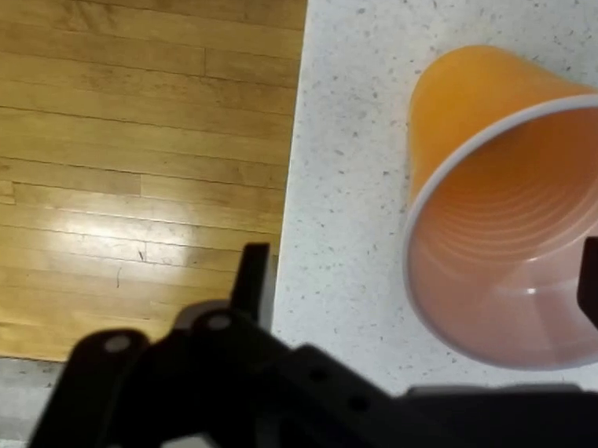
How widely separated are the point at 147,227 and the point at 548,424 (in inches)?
50.40

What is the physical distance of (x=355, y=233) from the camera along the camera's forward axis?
293 mm

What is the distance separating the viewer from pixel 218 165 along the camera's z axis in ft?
4.012

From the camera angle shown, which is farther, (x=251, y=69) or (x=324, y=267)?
(x=251, y=69)

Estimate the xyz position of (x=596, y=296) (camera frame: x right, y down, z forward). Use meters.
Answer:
(0.079, 0.019, 0.151)

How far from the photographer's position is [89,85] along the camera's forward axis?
1.146m

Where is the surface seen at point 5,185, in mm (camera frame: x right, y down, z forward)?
(-640, -85, 1276)

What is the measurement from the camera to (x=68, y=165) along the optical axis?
124.0 centimetres

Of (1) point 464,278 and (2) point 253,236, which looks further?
(2) point 253,236

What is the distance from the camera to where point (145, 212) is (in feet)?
4.234

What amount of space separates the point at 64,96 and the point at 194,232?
39.1cm

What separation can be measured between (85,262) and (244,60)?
625 millimetres

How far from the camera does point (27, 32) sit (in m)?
1.099

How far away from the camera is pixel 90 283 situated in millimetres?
1403

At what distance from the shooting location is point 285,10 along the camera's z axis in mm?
1054

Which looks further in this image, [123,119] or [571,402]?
[123,119]

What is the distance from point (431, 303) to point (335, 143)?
11.7 centimetres

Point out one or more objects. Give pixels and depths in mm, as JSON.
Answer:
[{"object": "orange cup", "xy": [533, 236], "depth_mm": 223}]
